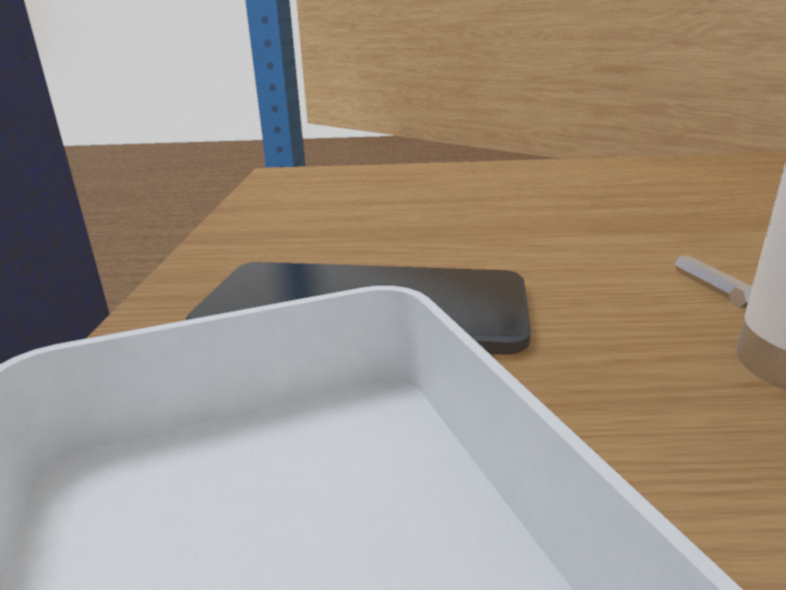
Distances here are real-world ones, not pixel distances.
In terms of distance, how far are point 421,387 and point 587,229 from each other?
0.702ft

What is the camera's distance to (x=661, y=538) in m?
0.097

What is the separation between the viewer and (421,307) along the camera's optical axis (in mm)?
184

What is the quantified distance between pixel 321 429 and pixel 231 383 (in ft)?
0.111

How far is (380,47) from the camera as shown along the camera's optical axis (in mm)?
4332

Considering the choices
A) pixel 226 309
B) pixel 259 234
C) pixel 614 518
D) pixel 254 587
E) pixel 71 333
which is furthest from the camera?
pixel 71 333

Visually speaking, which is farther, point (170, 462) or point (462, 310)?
point (462, 310)

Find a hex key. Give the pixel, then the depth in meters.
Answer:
(714, 280), 0.270 meters

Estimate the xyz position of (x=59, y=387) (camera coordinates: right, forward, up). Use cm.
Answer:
(-9.8, 16.6, -2.7)

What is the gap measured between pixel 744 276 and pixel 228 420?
26.1 cm

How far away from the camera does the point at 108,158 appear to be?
3.989 m

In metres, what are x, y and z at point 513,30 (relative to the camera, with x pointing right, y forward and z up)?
(0.751, 3.504, 1.647)

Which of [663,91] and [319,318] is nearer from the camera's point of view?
[319,318]

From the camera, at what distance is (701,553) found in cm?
9.3

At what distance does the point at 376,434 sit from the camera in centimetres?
17.9

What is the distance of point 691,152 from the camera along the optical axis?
9.834 feet

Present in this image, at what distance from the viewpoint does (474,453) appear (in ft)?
0.544

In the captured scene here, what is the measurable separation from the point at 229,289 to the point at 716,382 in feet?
0.694
